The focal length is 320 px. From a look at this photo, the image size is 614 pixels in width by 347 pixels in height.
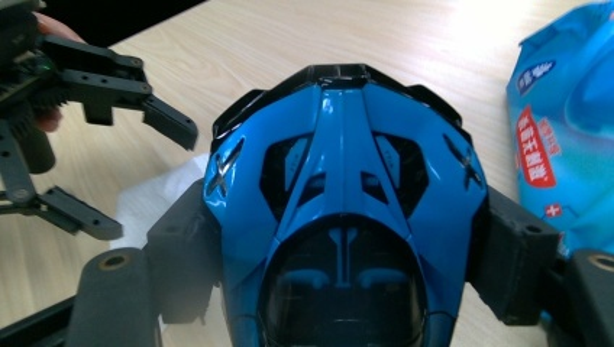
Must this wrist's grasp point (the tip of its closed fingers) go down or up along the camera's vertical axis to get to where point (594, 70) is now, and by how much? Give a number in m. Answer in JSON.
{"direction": "up", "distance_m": 0.060}

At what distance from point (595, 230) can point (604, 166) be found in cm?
3.3

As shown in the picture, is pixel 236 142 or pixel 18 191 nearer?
pixel 236 142

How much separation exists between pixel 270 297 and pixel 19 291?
243 mm

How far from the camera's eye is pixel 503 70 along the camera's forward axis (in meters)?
0.28

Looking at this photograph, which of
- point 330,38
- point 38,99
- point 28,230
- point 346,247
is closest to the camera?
point 346,247

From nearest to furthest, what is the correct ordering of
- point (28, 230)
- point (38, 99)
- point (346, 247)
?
point (346, 247), point (38, 99), point (28, 230)

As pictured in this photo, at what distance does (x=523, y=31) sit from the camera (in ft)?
1.02

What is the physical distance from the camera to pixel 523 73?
225 mm

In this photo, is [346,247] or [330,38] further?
[330,38]

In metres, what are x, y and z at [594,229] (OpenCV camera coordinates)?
(0.121, 0.024, 0.131)

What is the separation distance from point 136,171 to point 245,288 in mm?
245

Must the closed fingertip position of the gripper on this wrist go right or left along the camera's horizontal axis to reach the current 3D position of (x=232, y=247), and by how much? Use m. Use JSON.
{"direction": "left", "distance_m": 0.025}

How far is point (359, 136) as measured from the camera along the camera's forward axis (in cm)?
6.4

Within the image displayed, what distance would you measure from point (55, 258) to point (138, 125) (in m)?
0.15

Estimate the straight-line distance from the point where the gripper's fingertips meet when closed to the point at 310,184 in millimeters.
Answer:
48

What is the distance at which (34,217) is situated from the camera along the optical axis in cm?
26.0

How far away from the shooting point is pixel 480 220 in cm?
7.2

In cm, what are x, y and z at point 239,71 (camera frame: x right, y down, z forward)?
(-7.6, -11.5, 35.7)

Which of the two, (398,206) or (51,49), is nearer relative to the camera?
(398,206)

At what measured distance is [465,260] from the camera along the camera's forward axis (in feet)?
0.24

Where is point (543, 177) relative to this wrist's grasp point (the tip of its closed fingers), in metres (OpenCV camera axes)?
(0.119, -0.004, 0.055)

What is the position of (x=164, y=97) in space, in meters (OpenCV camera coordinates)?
(-0.159, -0.084, 0.350)

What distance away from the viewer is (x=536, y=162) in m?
0.17

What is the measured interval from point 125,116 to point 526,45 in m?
0.38

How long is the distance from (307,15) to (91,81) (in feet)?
1.02

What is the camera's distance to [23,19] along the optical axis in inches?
6.66
